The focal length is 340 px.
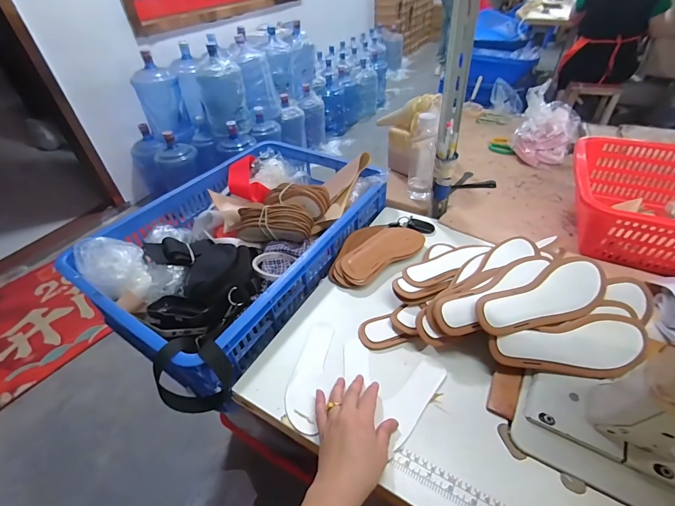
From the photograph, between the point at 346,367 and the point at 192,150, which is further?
the point at 192,150

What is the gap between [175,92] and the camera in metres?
1.916

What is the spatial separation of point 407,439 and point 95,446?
1227mm

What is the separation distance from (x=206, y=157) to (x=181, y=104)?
1.067 feet

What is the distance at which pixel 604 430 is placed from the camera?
1.283 feet

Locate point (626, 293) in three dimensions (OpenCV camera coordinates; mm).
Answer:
(391, 55, 457)

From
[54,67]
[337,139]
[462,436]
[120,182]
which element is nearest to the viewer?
[462,436]

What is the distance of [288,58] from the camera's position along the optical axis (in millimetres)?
2228

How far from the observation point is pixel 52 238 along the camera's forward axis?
185.7 cm

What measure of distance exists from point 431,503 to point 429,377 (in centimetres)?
14.5

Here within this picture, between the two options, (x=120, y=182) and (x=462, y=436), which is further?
(x=120, y=182)

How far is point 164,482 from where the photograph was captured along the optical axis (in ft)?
3.594

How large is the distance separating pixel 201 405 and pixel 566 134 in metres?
1.085

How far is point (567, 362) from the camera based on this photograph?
44.3 cm

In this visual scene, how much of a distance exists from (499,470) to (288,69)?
2.443 meters

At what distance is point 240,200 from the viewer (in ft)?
2.655

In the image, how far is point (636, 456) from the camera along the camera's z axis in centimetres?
37.5

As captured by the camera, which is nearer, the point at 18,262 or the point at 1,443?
the point at 1,443

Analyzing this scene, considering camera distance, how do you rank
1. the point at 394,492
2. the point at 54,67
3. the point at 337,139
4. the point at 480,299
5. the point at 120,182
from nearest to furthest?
the point at 394,492 → the point at 480,299 → the point at 54,67 → the point at 120,182 → the point at 337,139

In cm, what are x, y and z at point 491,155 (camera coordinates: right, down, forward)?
(45.5, -28.7, 99.7)

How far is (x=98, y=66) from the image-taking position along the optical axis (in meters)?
1.778

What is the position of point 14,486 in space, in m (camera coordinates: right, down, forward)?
(-0.997, 0.721, 1.042)

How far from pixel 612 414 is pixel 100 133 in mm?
2382
